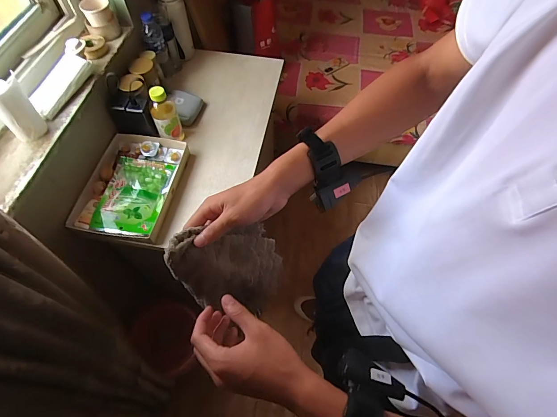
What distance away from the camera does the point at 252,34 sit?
4.227 feet

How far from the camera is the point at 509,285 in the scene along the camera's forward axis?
0.22 m

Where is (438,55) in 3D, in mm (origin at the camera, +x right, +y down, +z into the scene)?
(186, -178, 381)

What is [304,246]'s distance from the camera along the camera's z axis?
1.55m

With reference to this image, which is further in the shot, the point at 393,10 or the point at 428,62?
the point at 393,10

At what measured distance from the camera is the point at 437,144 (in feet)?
1.04

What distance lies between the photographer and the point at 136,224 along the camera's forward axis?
2.621 feet

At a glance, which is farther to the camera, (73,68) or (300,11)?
(300,11)

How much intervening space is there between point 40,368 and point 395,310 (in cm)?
57.2

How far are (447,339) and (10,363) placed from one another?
0.58 m

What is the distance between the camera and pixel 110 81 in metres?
0.82

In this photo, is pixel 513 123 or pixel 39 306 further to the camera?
pixel 39 306

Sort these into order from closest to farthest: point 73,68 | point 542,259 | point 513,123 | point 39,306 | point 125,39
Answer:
point 542,259, point 513,123, point 39,306, point 73,68, point 125,39

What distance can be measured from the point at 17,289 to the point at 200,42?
3.464ft

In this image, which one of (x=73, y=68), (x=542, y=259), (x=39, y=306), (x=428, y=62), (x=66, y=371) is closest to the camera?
(x=542, y=259)

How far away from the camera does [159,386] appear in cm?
106.1

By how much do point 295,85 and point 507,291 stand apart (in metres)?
1.40

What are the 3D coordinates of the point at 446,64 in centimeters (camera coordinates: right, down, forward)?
(19.4, -16.7, 38.0)

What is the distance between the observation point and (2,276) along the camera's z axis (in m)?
0.44

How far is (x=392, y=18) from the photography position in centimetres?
171.7

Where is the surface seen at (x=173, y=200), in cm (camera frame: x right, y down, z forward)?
(-27.4, -2.0, 86.0)

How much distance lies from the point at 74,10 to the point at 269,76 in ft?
1.91

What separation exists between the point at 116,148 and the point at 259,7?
2.503 feet
